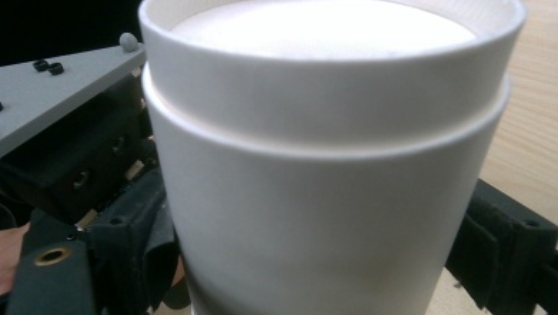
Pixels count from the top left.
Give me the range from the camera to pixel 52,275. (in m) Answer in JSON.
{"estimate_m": 0.058}
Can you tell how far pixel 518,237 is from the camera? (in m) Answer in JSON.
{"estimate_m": 0.066}
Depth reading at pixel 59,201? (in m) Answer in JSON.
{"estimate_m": 0.102}
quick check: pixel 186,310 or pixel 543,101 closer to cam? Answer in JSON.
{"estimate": "pixel 186,310"}
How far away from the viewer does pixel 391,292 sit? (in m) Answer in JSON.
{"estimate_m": 0.065}
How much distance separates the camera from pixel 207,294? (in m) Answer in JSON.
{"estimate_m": 0.072}
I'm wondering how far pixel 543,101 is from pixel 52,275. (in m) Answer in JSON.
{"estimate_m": 0.325}
